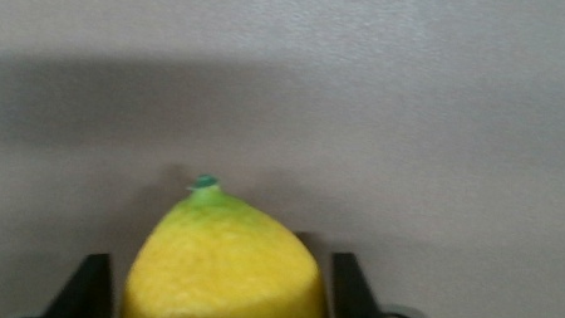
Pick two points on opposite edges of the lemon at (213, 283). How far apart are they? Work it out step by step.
Physical span ~ 5.3 cm
Edges: (126, 283), (322, 283)
Apparent span = 322 - 126 = 196 px
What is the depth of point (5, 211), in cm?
15.7
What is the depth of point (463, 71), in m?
0.160
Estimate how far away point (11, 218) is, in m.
0.157
